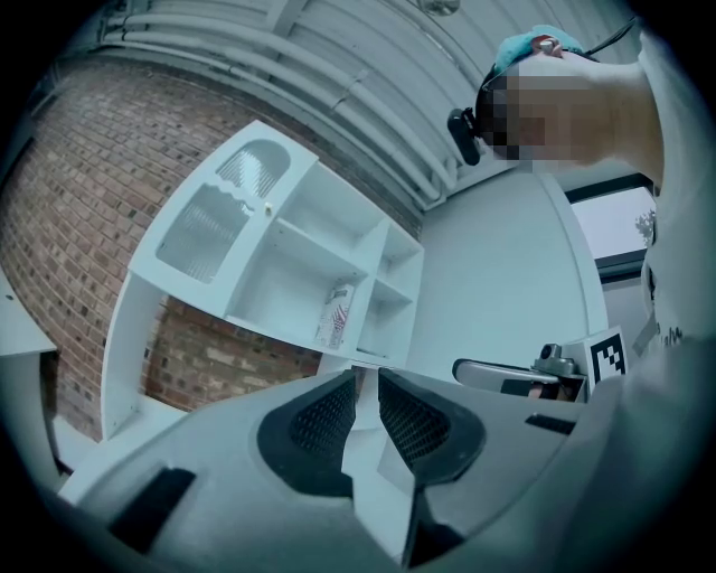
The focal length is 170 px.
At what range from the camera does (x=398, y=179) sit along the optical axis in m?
1.140

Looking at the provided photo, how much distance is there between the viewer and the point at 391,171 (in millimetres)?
1101

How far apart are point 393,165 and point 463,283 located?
37.51 inches

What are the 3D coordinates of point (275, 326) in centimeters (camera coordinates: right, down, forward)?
(-35.0, 16.3, 62.9)

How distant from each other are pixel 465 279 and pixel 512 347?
465 mm

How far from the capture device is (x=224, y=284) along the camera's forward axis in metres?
0.344

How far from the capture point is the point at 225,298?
0.342 m

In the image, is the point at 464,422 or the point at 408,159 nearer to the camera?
the point at 464,422

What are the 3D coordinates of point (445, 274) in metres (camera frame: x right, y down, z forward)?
(0.542, -0.072, 1.051)

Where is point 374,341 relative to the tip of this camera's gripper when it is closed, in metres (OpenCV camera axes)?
(0.050, 0.239, 0.748)

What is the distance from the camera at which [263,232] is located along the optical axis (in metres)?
0.415

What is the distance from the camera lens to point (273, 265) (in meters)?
0.653

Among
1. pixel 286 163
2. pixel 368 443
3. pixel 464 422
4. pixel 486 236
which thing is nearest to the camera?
pixel 464 422

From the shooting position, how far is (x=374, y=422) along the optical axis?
59.3 centimetres

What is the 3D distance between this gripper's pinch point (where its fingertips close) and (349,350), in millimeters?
476

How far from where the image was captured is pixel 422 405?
64mm

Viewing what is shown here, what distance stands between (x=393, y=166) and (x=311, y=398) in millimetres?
1390

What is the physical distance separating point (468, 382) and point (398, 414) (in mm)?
88

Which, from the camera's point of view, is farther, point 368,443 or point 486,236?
point 486,236

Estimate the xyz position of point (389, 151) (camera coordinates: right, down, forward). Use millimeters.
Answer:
(175, -879, 937)

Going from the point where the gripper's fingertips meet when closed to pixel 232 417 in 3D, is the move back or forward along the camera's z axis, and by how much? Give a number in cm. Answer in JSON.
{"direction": "back", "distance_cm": 6.3}

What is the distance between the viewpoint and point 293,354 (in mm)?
708

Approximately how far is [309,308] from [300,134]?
1107mm

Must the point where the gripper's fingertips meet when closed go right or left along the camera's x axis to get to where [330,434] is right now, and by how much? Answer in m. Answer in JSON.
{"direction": "left", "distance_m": 0.026}

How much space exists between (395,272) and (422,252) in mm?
190

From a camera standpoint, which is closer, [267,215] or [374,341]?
[267,215]

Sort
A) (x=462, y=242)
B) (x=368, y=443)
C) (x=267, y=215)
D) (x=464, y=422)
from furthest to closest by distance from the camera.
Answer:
(x=462, y=242) → (x=368, y=443) → (x=267, y=215) → (x=464, y=422)
